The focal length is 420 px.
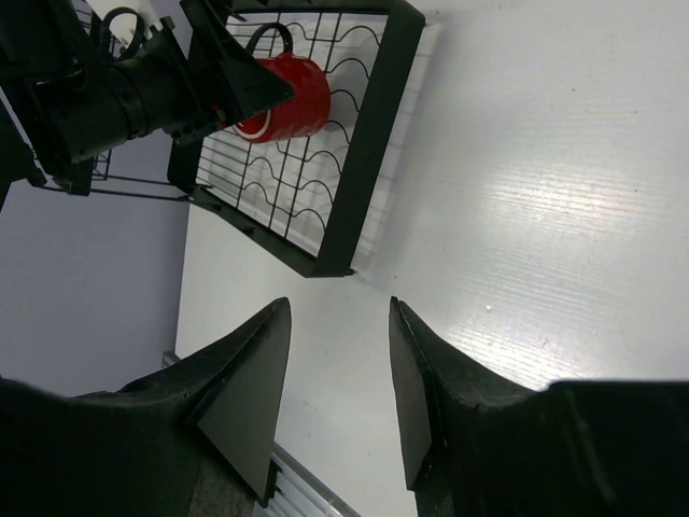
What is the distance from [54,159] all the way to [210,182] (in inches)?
15.31

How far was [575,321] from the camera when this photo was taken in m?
0.328

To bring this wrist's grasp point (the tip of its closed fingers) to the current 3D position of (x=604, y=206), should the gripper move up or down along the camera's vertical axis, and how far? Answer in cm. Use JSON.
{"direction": "up", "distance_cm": 5.6}

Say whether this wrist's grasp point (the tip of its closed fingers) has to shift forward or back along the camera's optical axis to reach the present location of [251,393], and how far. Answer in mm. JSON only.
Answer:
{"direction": "back", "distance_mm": 53}

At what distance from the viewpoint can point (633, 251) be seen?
0.301m

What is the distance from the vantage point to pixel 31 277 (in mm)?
672

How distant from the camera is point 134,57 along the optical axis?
1.093 ft

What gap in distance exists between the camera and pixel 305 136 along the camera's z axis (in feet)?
1.587

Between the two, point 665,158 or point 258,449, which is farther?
point 665,158

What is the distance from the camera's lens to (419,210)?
1.414 ft

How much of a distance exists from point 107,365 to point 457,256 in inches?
27.87

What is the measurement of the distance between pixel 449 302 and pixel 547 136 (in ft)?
0.554

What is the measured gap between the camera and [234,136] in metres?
0.636

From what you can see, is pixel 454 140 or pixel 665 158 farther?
pixel 454 140

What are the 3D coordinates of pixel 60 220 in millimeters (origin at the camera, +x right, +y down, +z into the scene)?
(-477, -58, 682)

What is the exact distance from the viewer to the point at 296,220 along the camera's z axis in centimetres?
53.7

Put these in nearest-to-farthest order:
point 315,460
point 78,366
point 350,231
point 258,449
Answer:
point 258,449, point 350,231, point 315,460, point 78,366

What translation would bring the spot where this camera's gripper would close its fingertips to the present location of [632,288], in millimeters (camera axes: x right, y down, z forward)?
(206, 5, 152)

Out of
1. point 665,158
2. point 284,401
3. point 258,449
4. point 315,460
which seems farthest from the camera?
point 284,401

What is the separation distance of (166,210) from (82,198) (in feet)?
0.460

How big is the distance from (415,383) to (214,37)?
34.0 centimetres

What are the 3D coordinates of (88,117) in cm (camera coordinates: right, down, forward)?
(-18.7, -9.7, 29.5)

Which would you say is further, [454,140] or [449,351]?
[454,140]

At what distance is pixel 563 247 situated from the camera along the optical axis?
334 mm

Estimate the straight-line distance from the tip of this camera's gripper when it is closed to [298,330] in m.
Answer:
0.426

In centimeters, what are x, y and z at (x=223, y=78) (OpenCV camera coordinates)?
(-10.5, -14.4, 34.0)
